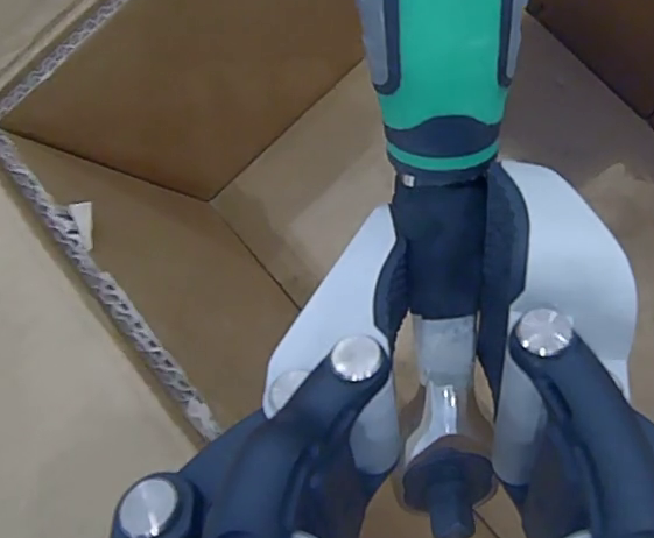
Question: Is point (x=567, y=96) or is point (x=479, y=252) the farther one from the camera?
Answer: Point (x=567, y=96)

Question: What depth does the camera see point (x=504, y=225) at?
Answer: 9.9 cm

Question: For this image, determine the depth of point (x=265, y=154).
Answer: 34.6 cm

Question: distance camera point (x=617, y=163)
Answer: 28.5 cm

Question: Please tell me the depth of point (x=6, y=469) as seen from the camera.
Answer: 18.4 cm

Question: How far is point (x=318, y=169) from where the picture was taken?
Answer: 33.5 cm

Question: I want to know how far point (x=617, y=163) is from point (x=479, y=252).
Answer: 22.2 cm

